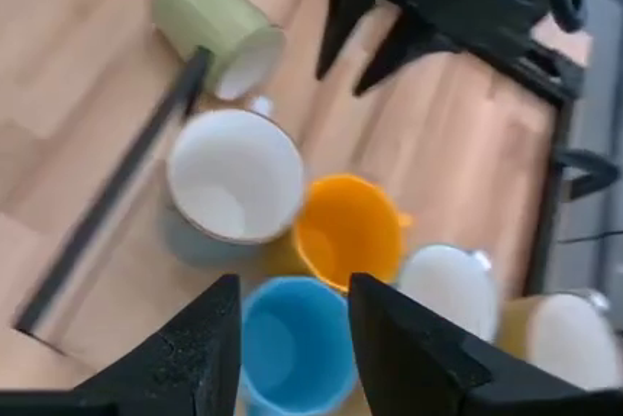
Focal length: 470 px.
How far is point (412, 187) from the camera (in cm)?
55.2
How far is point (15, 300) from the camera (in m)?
0.391
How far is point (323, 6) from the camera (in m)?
0.602
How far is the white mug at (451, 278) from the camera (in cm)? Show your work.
Actual size ≈ 7.8 cm
Edge pixels: (412, 256), (499, 306)
Size in pixels = √((499 − 412)² + (306 − 256)²) = 100 px
Depth = focal length × actual size / size in pixels = 470 × 7.8 / 100 = 36.7 cm
